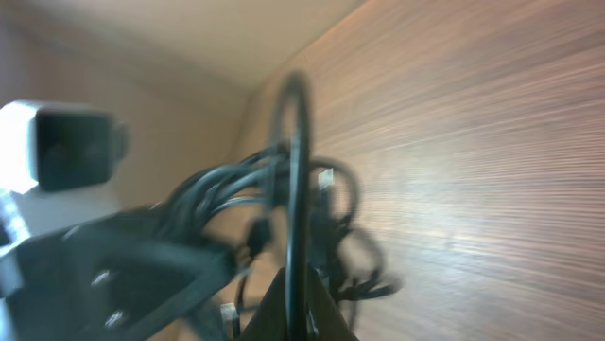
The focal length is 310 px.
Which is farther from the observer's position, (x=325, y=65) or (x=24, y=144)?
(x=325, y=65)

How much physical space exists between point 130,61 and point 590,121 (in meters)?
0.904

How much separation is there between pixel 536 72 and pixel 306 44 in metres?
0.500

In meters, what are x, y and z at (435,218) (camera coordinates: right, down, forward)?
(0.122, 0.044, 0.275)

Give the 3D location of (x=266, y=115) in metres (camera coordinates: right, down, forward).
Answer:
(-0.082, -0.133, 0.751)

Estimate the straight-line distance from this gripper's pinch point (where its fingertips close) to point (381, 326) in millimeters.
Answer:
235

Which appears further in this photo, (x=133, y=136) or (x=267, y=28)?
(x=133, y=136)

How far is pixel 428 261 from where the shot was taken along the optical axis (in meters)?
0.267

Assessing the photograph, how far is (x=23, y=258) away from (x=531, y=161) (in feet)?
1.005

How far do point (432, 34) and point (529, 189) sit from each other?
0.711ft

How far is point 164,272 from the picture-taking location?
0.136 meters

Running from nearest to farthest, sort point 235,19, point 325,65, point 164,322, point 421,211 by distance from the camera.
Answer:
point 164,322 < point 421,211 < point 325,65 < point 235,19

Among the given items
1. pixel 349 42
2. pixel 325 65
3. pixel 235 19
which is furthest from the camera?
pixel 235 19

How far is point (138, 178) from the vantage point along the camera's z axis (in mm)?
781

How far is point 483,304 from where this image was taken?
0.220 meters

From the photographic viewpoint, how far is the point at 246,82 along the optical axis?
34.94 inches

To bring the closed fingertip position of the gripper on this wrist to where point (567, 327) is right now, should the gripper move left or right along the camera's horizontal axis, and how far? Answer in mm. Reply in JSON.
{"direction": "right", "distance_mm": 158}

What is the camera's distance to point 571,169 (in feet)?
0.660

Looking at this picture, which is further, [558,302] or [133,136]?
[133,136]

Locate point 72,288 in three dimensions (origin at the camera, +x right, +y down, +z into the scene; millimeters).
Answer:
(-104, 55, 139)

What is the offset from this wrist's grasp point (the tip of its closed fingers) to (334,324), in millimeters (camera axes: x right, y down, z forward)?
(7, -5, -35)

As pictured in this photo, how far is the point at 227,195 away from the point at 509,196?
20.8cm

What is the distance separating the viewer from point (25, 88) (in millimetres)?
692

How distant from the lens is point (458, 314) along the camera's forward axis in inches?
9.17

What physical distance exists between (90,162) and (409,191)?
0.268 meters

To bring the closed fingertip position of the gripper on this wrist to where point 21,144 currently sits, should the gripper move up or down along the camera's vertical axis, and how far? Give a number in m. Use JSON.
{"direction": "up", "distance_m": 0.047}

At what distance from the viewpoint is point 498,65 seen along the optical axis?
0.882ft
